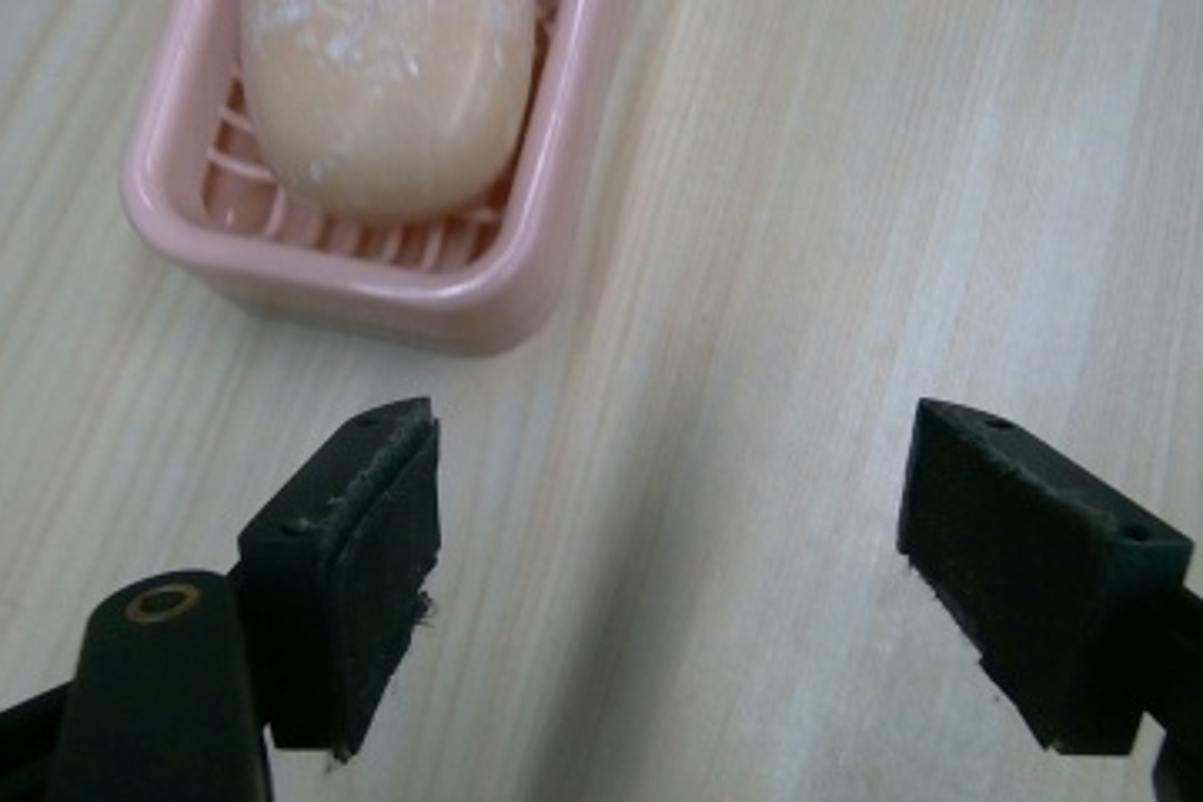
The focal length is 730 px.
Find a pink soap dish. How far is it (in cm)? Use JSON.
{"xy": [449, 282], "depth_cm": 13.6}
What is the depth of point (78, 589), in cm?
16.0
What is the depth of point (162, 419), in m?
0.165
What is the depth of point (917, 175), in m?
0.173
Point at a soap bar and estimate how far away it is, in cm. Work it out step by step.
Pixel: (385, 78)
Edges: (248, 110), (522, 110)
Apparent span = 522 - 248 = 274 px
Actual span ~ 5.1 cm
Distance from the camera = focal length * actual span / apparent span = 730 * 5.1 / 274 = 13.6 cm
